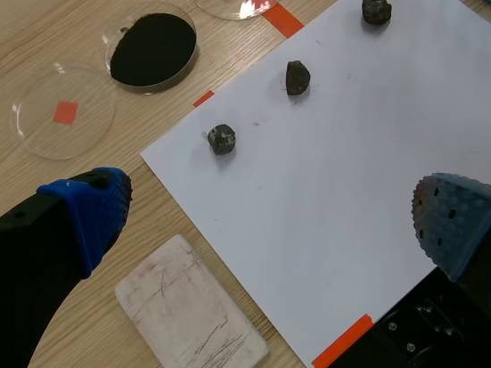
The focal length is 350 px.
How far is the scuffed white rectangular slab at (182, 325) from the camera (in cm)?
23.5
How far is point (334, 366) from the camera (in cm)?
22.9
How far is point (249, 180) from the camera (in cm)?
27.0
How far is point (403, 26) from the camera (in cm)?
29.5
